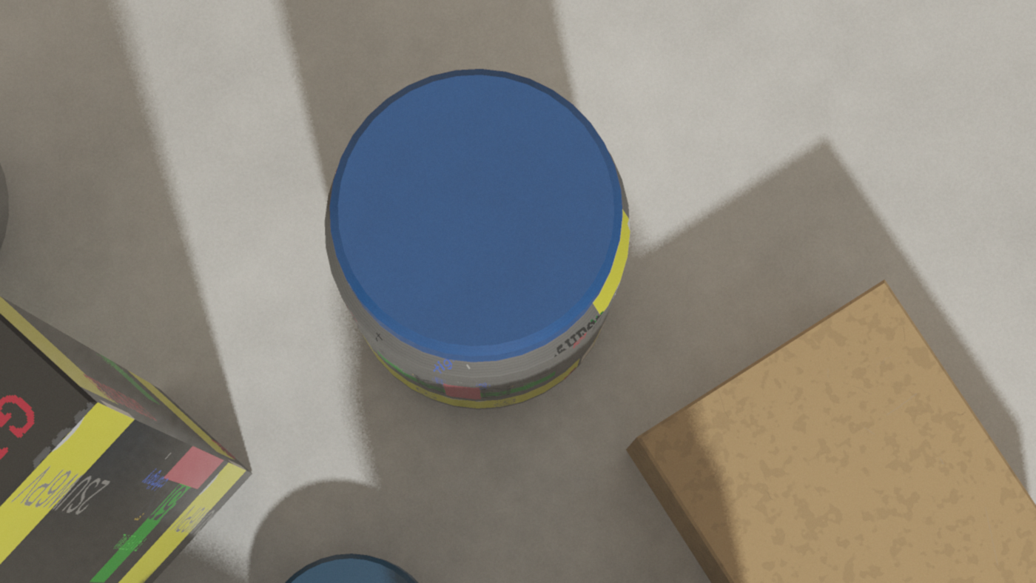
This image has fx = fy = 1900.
What's the depth of the spot at pixel (34, 513) in this frame?
a) 339 mm b) 179 mm c) 645 mm d) 94 mm
a

Between the jar at (477, 236) and the spot at pixel (385, 9), how far is it?
a) 228 mm b) 81 mm c) 136 mm d) 381 mm
c

distance from camera to the jar at (477, 236)?
a) 260 mm b) 422 mm c) 683 mm
b

How far does the camera sit from the spot at pixel (631, 254)?
a) 526 mm b) 909 mm
a

Are the camera and the spot at pixel (837, 410) separated by more than 250 mm?
a) Yes b) No
a

For the log: distance between the spot at pixel (110, 549) and the spot at pixel (718, 396)?
a) 153 mm b) 281 mm c) 516 mm
a

distance the spot at pixel (631, 254) and the spot at pixel (837, 410)
a) 81 mm b) 40 mm c) 163 mm d) 20 mm
a

